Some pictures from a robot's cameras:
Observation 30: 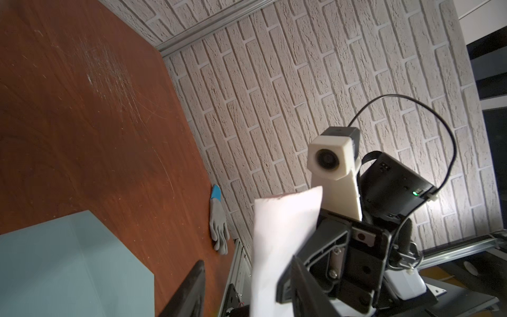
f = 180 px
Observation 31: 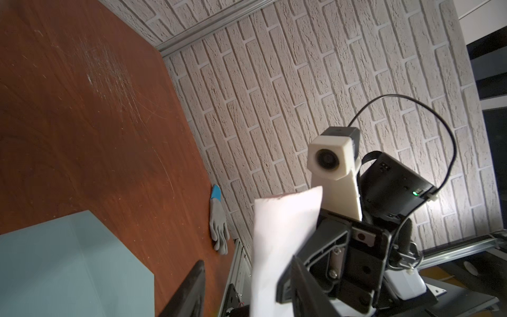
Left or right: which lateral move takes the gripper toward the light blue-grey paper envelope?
left

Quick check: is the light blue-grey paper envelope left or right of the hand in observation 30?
left

